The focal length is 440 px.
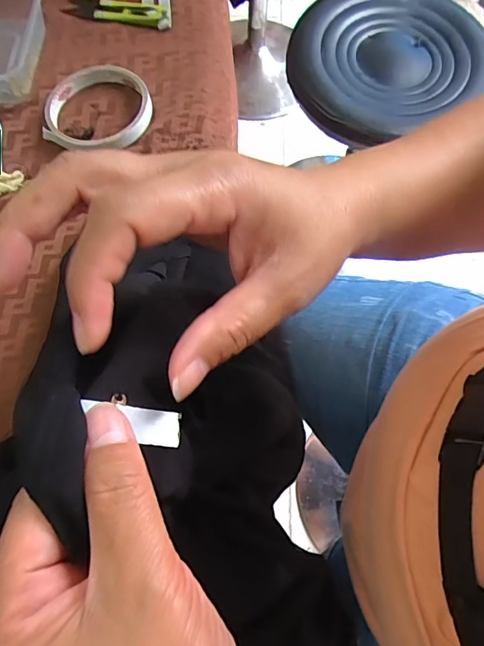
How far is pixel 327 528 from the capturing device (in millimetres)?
891

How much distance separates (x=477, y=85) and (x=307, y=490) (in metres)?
0.780

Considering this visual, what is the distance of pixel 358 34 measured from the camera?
2.338ft

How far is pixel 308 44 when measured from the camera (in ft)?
2.250

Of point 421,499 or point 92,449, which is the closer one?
point 92,449

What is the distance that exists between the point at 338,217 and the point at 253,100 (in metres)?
1.224

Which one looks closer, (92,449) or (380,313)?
(92,449)

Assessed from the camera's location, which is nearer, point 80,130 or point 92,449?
point 92,449

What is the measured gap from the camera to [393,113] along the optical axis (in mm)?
650

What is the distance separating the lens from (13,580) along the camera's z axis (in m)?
0.122

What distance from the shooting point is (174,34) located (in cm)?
40.0

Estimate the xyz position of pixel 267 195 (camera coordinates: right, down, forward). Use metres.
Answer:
(0.009, -0.045, 0.153)

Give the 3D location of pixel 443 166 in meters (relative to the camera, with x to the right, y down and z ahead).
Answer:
(0.105, -0.082, 0.229)

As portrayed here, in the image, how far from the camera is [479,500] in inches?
8.51

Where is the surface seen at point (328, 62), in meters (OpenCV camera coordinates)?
(0.133, -0.400, 0.674)

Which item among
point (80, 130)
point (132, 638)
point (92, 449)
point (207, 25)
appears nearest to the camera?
point (132, 638)

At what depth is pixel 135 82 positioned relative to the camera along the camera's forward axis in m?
0.369

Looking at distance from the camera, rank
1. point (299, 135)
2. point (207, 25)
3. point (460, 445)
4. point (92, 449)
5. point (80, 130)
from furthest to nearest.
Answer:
point (299, 135) > point (207, 25) > point (80, 130) > point (460, 445) > point (92, 449)

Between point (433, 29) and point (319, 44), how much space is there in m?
0.191

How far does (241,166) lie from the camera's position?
148mm

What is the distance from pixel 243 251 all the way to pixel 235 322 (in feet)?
0.088

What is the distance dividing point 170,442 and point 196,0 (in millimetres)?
436

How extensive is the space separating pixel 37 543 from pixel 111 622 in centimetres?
3.3
